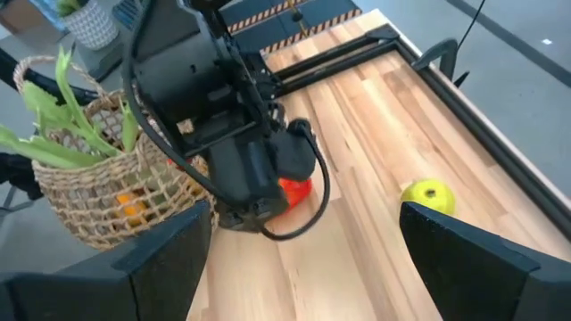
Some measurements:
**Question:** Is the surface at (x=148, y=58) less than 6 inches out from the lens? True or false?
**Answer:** False

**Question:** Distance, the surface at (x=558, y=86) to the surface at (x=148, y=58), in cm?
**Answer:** Around 196.0 centimetres, point to point.

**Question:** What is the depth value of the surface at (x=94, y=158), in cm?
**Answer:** About 40.2 centimetres from the camera.

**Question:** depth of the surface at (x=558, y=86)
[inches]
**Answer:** The camera is 56.9 inches from the surface at (x=558, y=86).

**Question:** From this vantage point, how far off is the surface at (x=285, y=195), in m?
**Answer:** Around 0.254 metres.

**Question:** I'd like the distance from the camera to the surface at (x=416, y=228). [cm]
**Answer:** Estimated at 9.6 centimetres.

